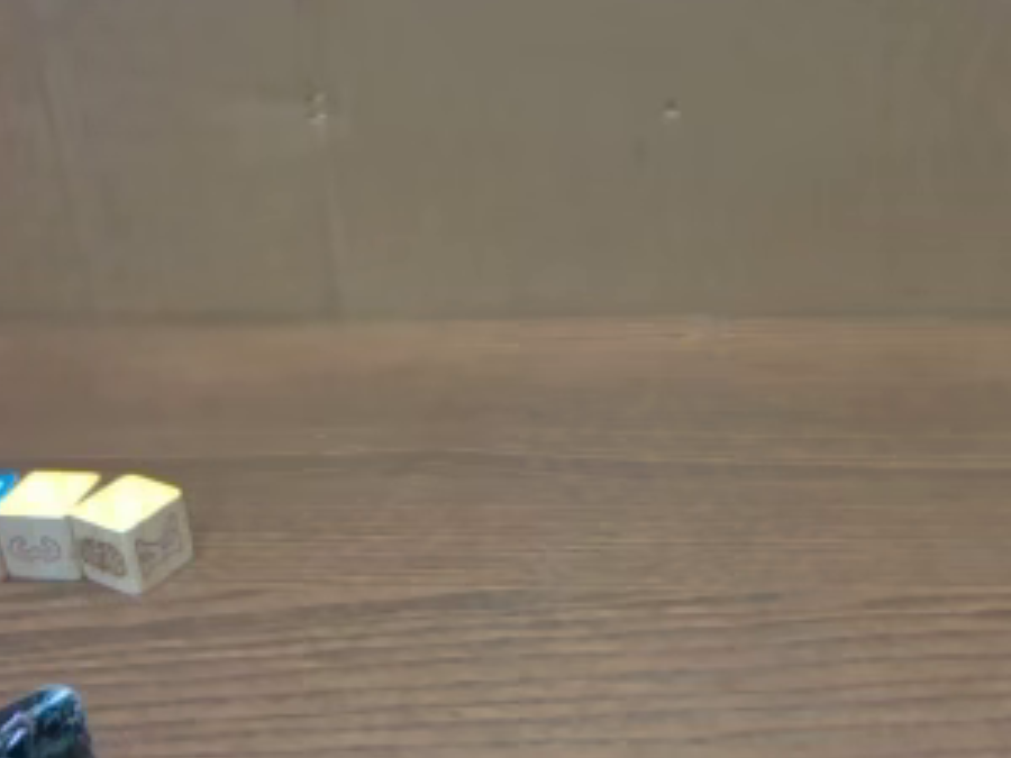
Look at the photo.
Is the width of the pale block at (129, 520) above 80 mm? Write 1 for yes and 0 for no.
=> 0
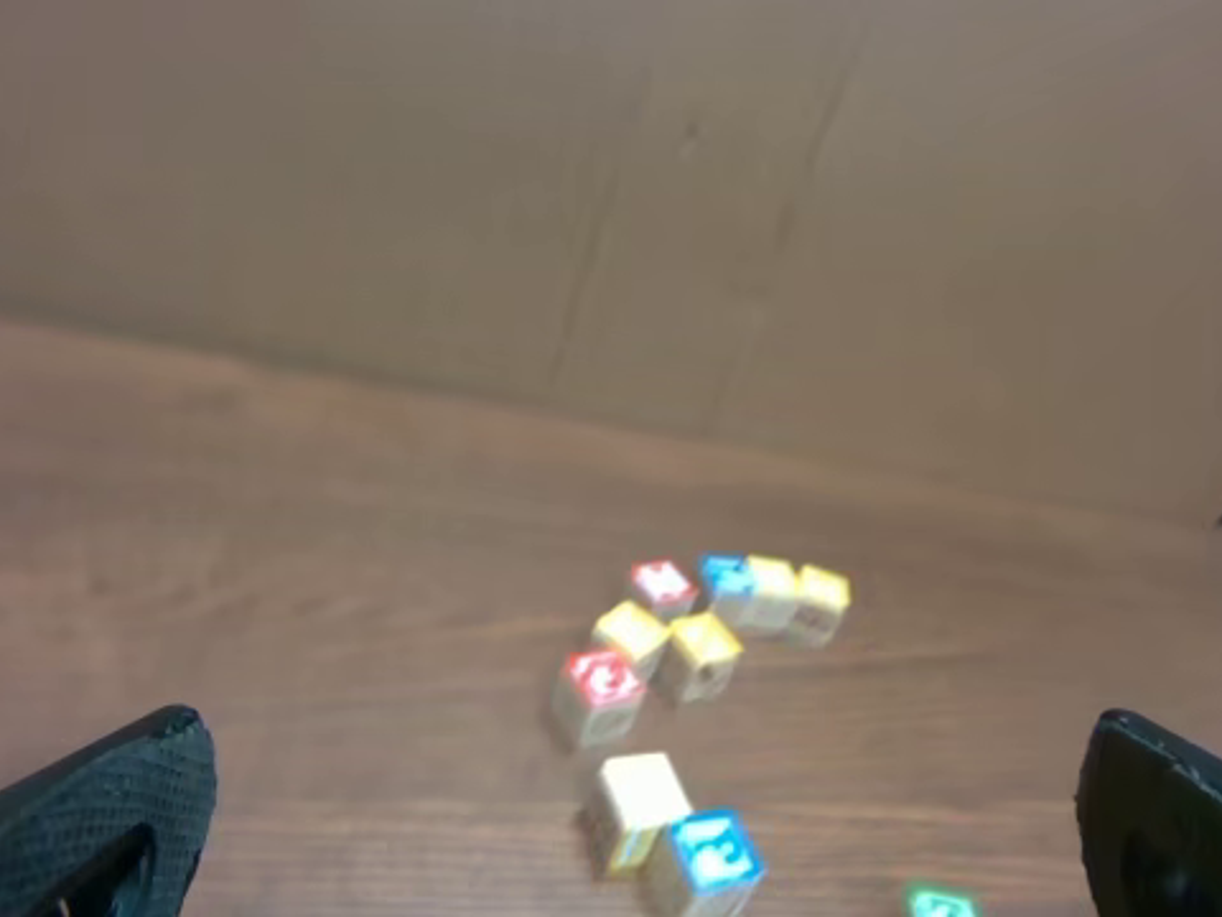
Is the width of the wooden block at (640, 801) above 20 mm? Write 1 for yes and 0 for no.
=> 1
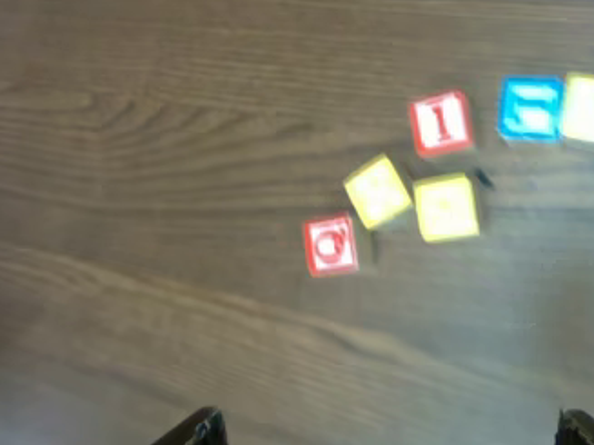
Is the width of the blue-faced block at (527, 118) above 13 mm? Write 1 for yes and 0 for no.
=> 1
